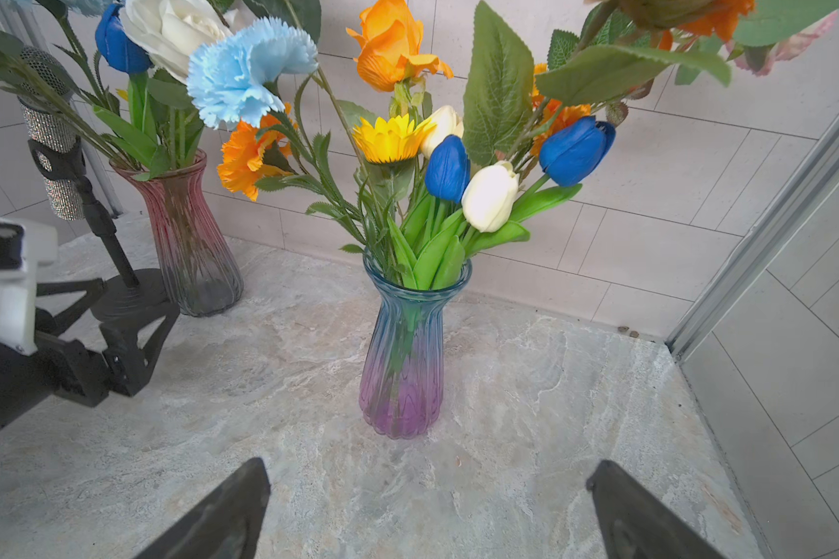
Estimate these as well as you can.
**Question:** Give me the direct distance from the light blue carnation at pixel (271, 49) to the small black stand at pixel (134, 289). I need it in mm. Roughly is fine. Spell it out.
**Answer:** five hundred thirteen millimetres

**Question:** Can the hand, opened 15 millimetres, get around the blue tulip bud at pixel (574, 151)?
**Answer:** no

**Question:** Range to the small black stand at pixel (134, 289)? I need it in mm. Roughly is fine. Spell it out.
**Answer:** five hundred five millimetres

**Question:** Camera distance of the light blue carnation at pixel (271, 49)? I need it in mm. Roughly is fine. Spell it out.
**Answer:** one hundred seventy-two millimetres

